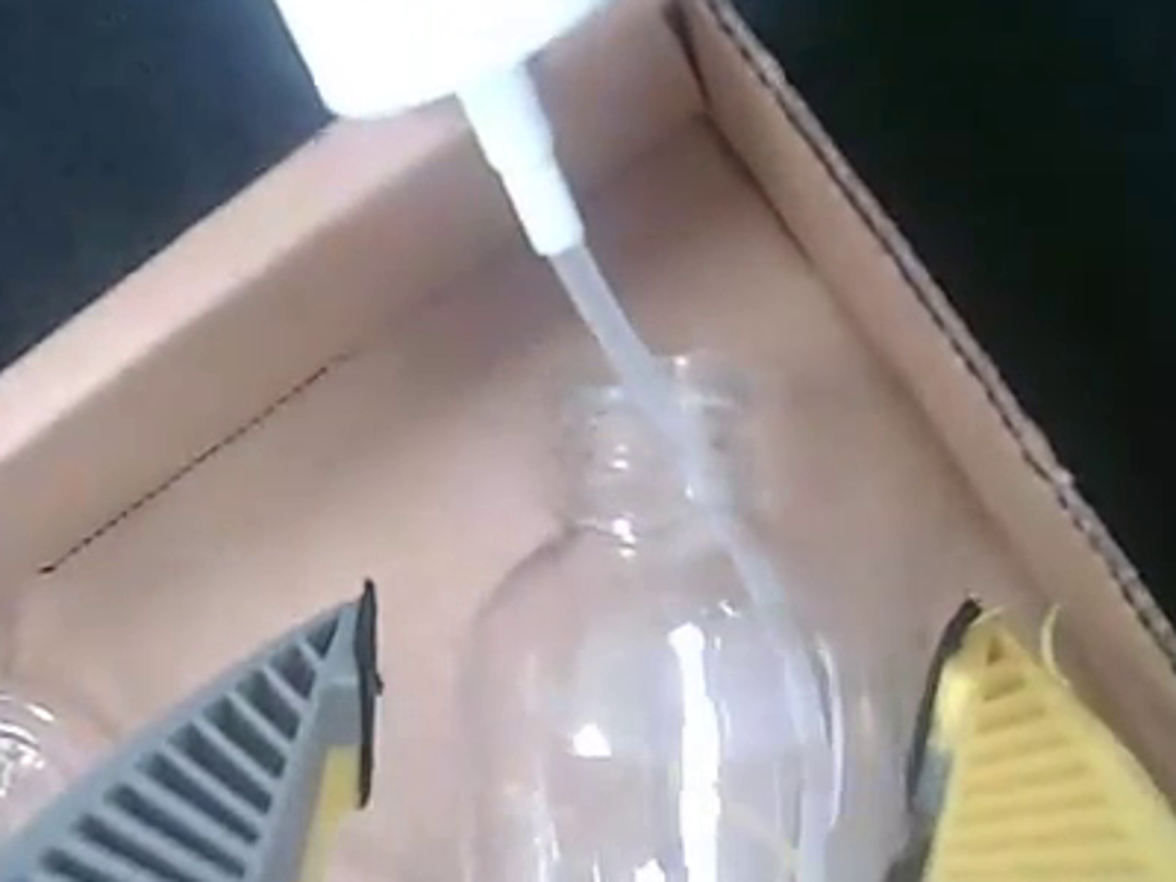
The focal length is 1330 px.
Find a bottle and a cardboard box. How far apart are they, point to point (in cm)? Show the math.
Bottle: pixel (645, 771), depth ≈ 15.0 cm
Cardboard box: pixel (298, 410), depth ≈ 16.6 cm
Difference in the image plane ≈ 5.8 cm
Depth difference = 16.6 − 15.0 = 1.6 cm
Straight-line distance = √(difference in the image plane² + depth difference²) = √(5.8² + 1.6²) = 6.0 cm
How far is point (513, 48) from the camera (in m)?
0.09
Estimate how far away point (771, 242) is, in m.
0.15
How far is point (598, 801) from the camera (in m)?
0.15
